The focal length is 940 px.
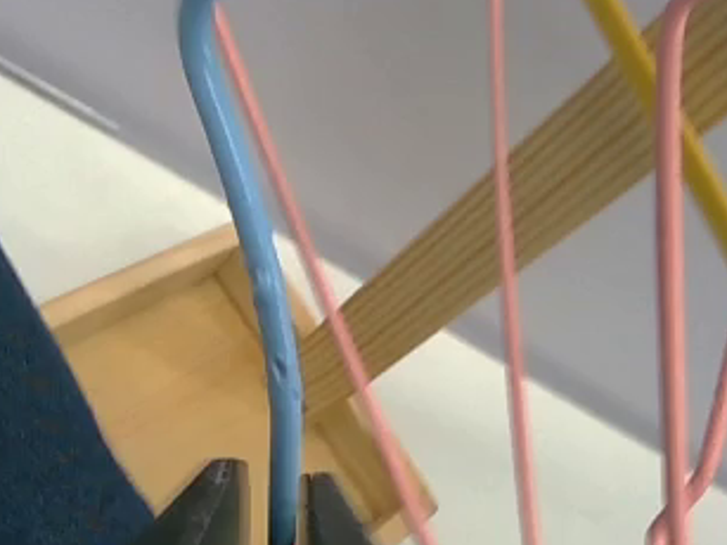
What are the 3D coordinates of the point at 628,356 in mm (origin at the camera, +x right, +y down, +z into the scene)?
(212, 69, 758)

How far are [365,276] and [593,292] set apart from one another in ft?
0.567

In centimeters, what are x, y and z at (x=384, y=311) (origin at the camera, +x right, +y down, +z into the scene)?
(1.1, 2.3, 53.1)

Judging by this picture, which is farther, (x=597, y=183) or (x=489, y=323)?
(x=489, y=323)

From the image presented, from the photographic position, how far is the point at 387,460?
59.6 centimetres

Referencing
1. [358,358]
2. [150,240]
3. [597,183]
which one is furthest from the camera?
[150,240]

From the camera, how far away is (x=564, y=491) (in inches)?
29.28

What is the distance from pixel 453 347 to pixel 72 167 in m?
0.323

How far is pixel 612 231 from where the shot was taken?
662 mm

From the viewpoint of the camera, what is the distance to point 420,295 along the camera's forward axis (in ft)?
1.665

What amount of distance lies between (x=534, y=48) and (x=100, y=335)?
317 mm

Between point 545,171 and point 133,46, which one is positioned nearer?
point 545,171

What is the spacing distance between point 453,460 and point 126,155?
329mm

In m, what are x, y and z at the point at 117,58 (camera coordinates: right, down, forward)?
(-0.168, -0.144, 0.642)

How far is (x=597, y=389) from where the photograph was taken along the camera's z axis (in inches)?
31.39

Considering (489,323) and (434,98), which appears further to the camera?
(489,323)

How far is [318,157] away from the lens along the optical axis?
67.2 cm

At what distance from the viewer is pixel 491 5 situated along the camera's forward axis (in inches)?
21.49

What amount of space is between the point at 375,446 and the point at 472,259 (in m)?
0.182

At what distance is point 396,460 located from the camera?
590 mm

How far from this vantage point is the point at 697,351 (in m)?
0.736

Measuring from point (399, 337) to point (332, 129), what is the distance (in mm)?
184

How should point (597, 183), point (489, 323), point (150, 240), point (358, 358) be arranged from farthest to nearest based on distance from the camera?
1. point (489, 323)
2. point (150, 240)
3. point (358, 358)
4. point (597, 183)
